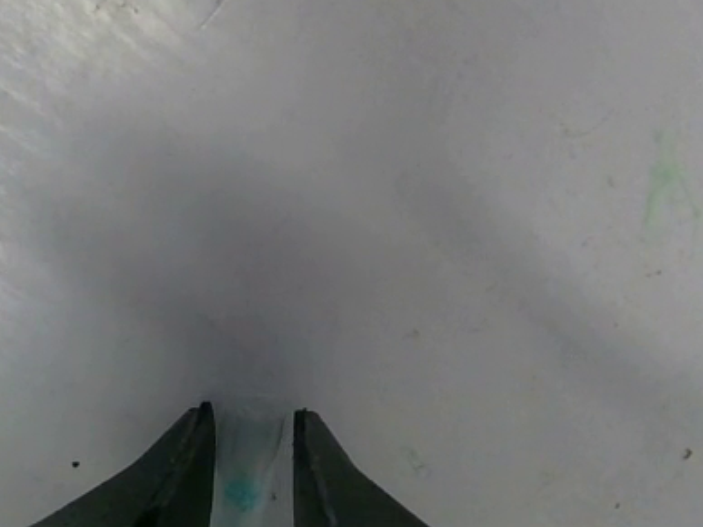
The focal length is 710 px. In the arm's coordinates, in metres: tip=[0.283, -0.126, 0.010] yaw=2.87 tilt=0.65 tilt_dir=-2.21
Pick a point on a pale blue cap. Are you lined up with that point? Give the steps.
Pale blue cap: pixel (245, 484)
Where the gripper would land if lowered straight down: (247, 415)
Offset right in the picture ≈ -0.001 m
Offset up in the picture ≈ -0.017 m
Picture right, in the arm's axes = (cos(yaw), sin(yaw)) = (cos(2.87), sin(2.87)) = (-0.963, 0.268)
Picture up, in the arm's axes = (-sin(yaw), cos(yaw)) = (-0.268, -0.963)
Move = offset right · picture right + offset up · picture up = -0.001 · (-0.963, 0.268) + (-0.017) · (-0.268, -0.963) = (0.006, 0.016) m
Target = tip + move = (0.283, -0.126) + (0.006, 0.016) = (0.289, -0.110) m
Length of the move = √(0.006² + 0.016²) = 0.017 m
Lined up (within 0.02 m)? 0.017 < 0.02, so yes
